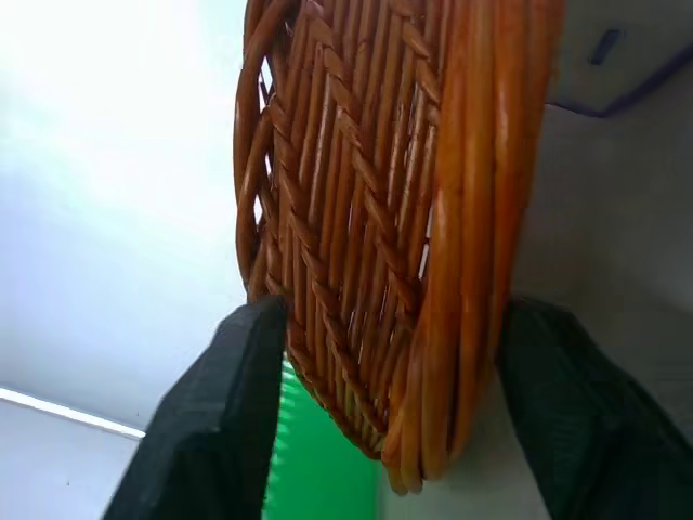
Operator: The point at [518, 434] vs the point at [161, 249]: is the first one nearer the camera? Write 1 for yes and 0 for no.
Robot: 1
Operator: The point at [339, 206] vs the point at [514, 347]: is the first one nearer the camera? Write 1 for yes and 0 for no.
Robot: 0
Operator: The point at [213, 399] vs the point at [371, 141]: is the first one nearer the camera? Write 1 for yes and 0 for no.
Robot: 1
Operator: depth of the point at [403, 478]
(Unit: inches) Round it. Spell it out.
Robot: Five inches
